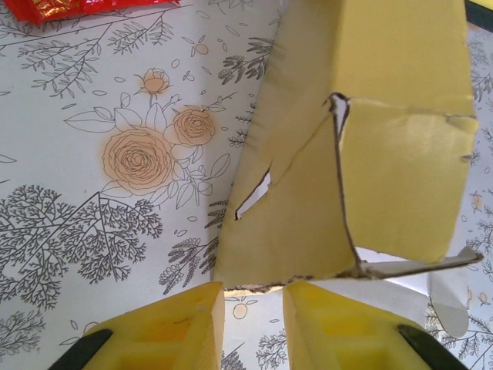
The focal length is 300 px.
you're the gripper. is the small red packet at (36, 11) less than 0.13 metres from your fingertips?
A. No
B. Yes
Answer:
A
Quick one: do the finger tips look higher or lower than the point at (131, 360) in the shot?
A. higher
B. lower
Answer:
A
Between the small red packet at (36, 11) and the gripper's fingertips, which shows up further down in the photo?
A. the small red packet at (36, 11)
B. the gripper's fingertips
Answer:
B
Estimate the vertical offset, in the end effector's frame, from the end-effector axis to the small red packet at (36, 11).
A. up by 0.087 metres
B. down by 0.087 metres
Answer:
A
